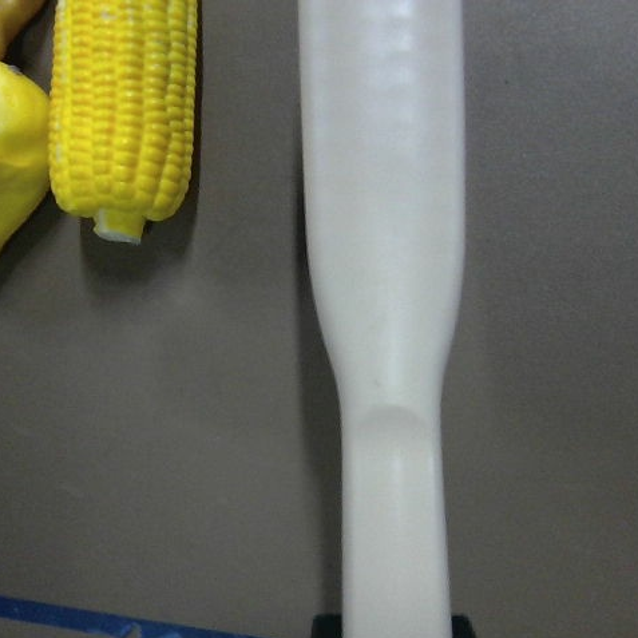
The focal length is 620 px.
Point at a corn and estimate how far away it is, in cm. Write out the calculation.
Pixel: (122, 96)
Edges: (49, 117), (192, 122)
Apparent size = sqrt((192 - 49)^2 + (122 - 117)^2) = 143 px
Real size: about 4.9 cm
Depth = focal length * real size / apparent size = 620 * 4.9 / 143 = 21.2 cm
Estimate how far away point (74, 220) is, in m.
0.266
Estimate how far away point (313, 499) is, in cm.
24.9
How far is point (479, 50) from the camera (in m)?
0.230
